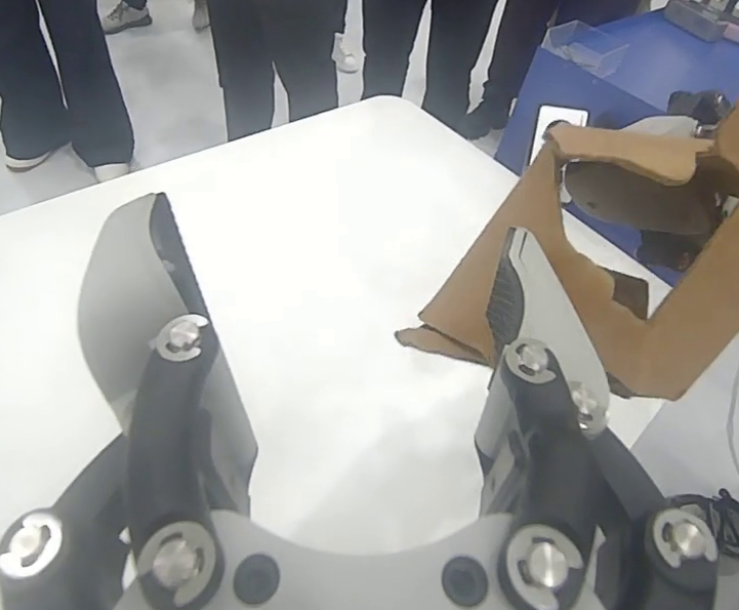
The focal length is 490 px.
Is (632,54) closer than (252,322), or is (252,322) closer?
(252,322)

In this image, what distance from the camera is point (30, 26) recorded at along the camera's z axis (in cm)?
115.8

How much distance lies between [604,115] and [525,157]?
0.137m

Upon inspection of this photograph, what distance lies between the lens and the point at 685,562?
6.9cm

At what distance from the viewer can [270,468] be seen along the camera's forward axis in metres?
0.417

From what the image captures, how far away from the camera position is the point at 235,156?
650mm

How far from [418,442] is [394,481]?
0.136 feet

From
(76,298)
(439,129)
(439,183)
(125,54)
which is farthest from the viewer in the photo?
(125,54)

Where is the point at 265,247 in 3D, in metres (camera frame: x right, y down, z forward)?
(-0.119, -0.066, 0.562)

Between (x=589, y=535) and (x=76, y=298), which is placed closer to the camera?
(x=589, y=535)

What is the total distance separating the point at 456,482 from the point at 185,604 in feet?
1.325

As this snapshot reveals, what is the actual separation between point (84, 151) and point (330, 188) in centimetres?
115.6

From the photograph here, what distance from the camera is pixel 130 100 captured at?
1770 mm

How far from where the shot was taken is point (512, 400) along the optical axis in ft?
0.288

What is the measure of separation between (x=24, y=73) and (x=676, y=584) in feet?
5.447

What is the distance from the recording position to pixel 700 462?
1199mm

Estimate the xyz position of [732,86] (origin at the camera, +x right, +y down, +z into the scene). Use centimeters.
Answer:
(60.4, -35.7, 75.6)

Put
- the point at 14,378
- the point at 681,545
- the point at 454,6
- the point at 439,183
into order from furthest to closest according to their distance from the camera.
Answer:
the point at 454,6
the point at 439,183
the point at 14,378
the point at 681,545

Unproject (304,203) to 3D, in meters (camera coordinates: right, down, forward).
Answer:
(-0.082, -0.129, 0.615)

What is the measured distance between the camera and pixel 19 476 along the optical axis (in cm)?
38.2

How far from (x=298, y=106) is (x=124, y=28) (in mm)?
1510

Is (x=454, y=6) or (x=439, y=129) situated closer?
(x=439, y=129)

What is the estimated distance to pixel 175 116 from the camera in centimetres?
174.5
